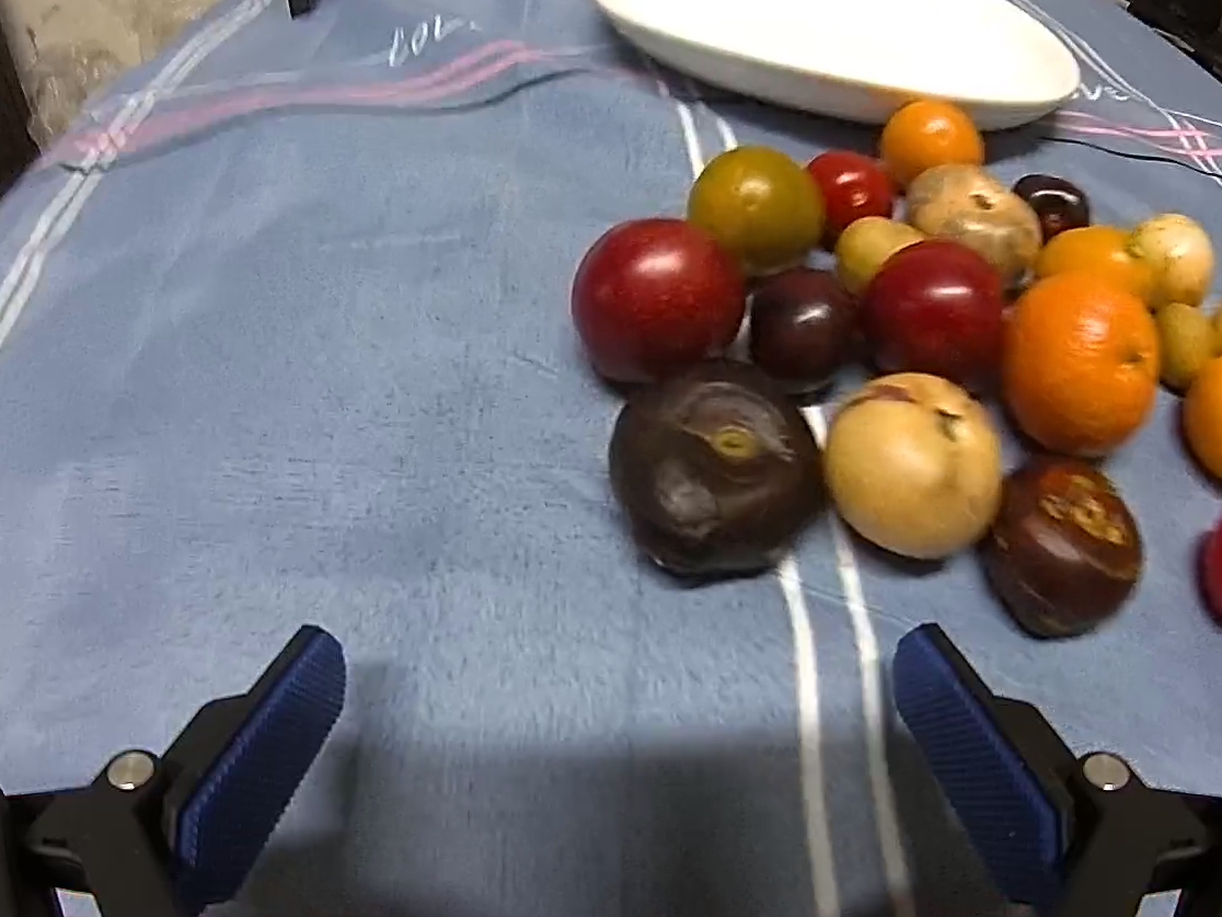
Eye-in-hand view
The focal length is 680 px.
1. If this photo were mirrored horizontally, would the dark brown fruit located at <716, 470> appear to the left or right of the orange located at <1082, 346>?
right
2. If the photo were cut vertically halfway between the dark brown fruit located at <716, 470> and the orange located at <1082, 346>, would the dark brown fruit located at <716, 470> be on the left or right piece?
left
3. If the white plate located at <795, 21> were pushed sideways toward the image's nearest edge, would it go right or left?
right
